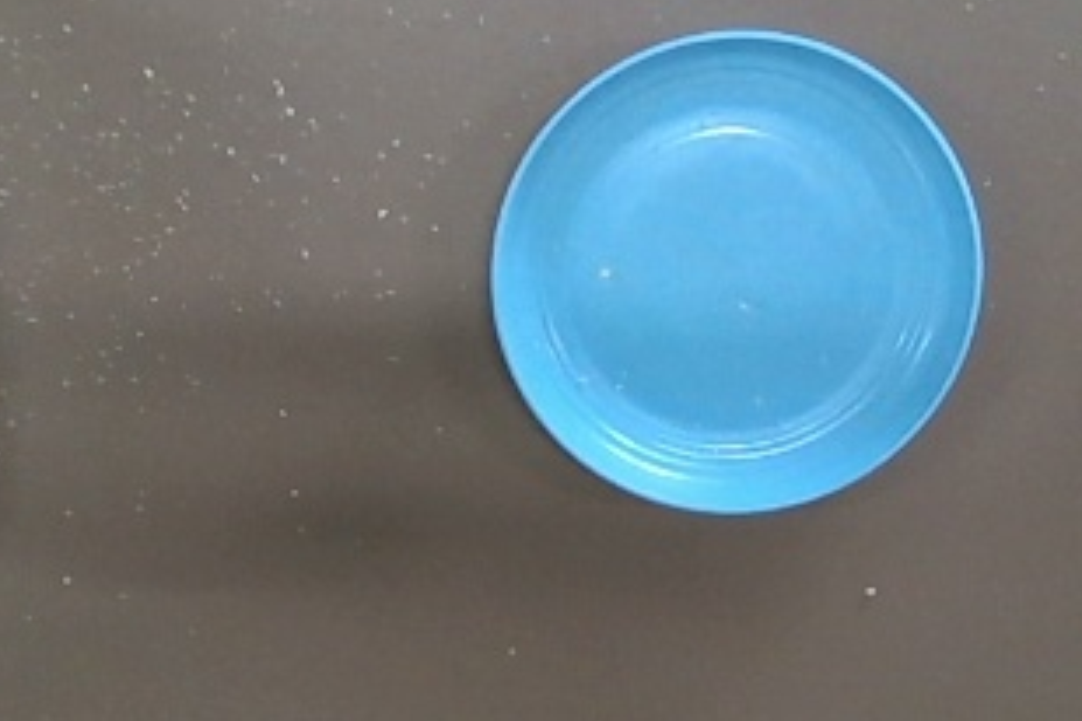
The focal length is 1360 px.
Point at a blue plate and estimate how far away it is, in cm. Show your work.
Location: (733, 267)
Edge pixels: (491, 273), (985, 273)
Span in the image = 985 − 491 = 494 px
True span ≈ 20.0 cm
Distance from the camera = focal length × true span ÷ span in the image = 1360 × 20.0 ÷ 494 = 55.1 cm
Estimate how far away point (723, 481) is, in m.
0.572
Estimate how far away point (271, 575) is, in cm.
59.5
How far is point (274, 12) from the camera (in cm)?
55.0
